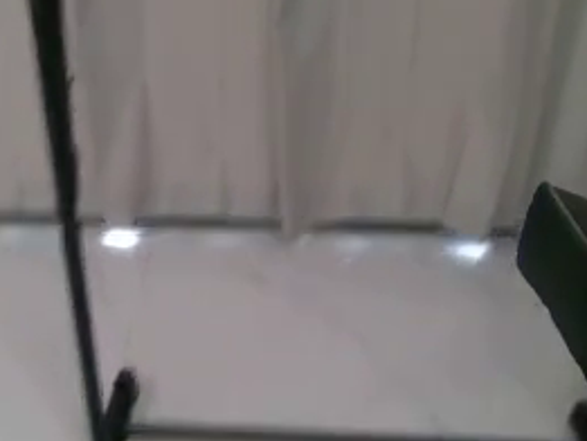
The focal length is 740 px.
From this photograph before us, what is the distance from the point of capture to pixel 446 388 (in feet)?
4.190

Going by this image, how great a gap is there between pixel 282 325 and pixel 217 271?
0.225 meters

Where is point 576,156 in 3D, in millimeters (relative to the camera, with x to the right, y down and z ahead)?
(563, -128, 1563)

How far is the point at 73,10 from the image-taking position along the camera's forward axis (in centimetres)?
144.3

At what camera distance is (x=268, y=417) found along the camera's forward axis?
1.177 metres

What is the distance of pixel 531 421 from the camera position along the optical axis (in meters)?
1.216

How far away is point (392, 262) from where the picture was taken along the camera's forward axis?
63.85 inches

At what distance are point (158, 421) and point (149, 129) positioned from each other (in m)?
0.709

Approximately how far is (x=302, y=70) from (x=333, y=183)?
0.276 meters

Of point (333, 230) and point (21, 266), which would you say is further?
point (333, 230)

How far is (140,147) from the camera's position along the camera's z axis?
1617 mm

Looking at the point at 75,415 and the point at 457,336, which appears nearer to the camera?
the point at 75,415

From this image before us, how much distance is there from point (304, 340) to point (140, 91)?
65.2 cm

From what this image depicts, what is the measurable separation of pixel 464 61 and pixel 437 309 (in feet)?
1.706

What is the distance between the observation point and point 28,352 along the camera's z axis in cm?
127.3

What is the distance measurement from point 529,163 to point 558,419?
607 millimetres

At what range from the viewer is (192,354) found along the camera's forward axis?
1.305m

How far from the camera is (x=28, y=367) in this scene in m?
1.231

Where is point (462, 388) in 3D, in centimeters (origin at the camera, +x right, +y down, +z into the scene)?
(28.0, 28.5, 128.0)

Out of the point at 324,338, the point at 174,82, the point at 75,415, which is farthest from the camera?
the point at 174,82

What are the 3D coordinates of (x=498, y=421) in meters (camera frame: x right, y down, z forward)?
(0.320, 0.321, 1.210)

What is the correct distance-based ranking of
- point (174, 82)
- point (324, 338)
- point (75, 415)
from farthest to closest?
point (174, 82), point (324, 338), point (75, 415)
